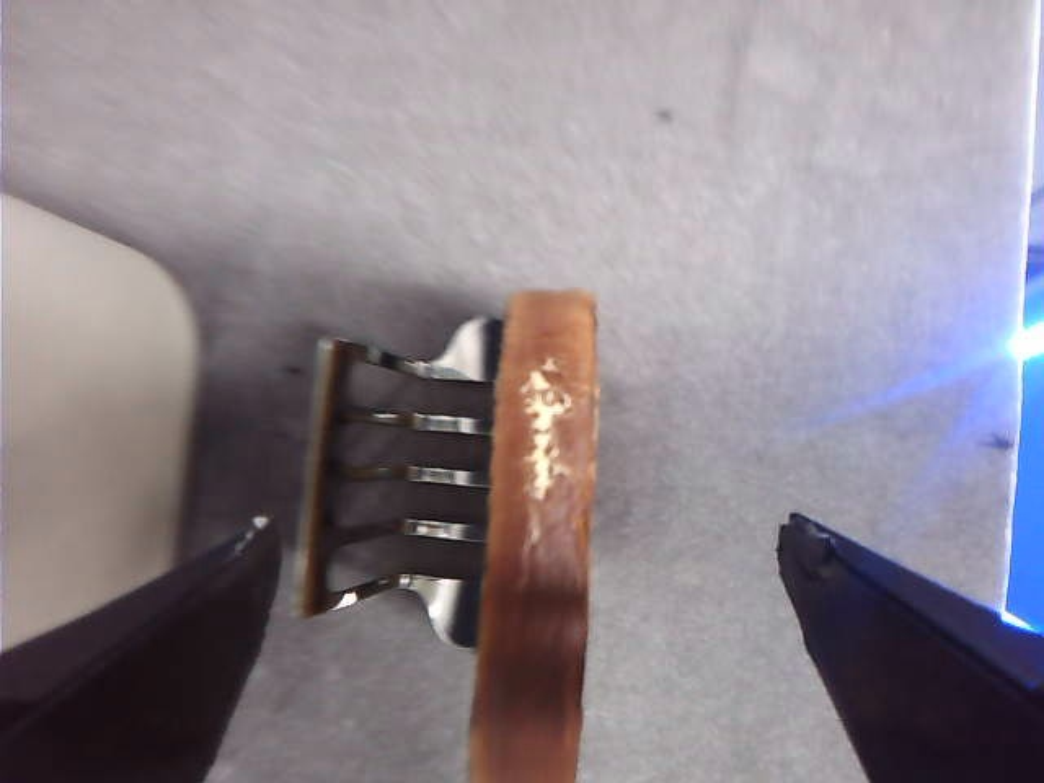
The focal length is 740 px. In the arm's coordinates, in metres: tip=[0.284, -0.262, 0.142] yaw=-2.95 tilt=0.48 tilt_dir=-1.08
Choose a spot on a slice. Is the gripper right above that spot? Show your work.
Slice: at (527, 710)
Going straight down, the gripper lands at: (533, 542)
Error right in the picture ≈ 0.000 m
Error up in the picture ≈ -0.025 m
Picture right, in the arm's axes = (cos(yaw), sin(yaw)) = (cos(-2.95), sin(-2.95)) = (-0.982, -0.190)
Picture up, in the arm's axes = (-sin(yaw), cos(yaw)) = (0.190, -0.982)
Move = error right × picture right + error up × picture up = 0.000 × (-0.982, -0.190) + (-0.025) × (0.190, -0.982) = (-0.005, 0.025) m
Goal = tip + move = (0.284, -0.262) + (-0.005, 0.025) = (0.279, -0.237) m
Distance to move = √((-0.005)² + 0.025²) = 0.025 m
Lined up (within 0.02 m)? 0.025 ≥ 0.02, so no
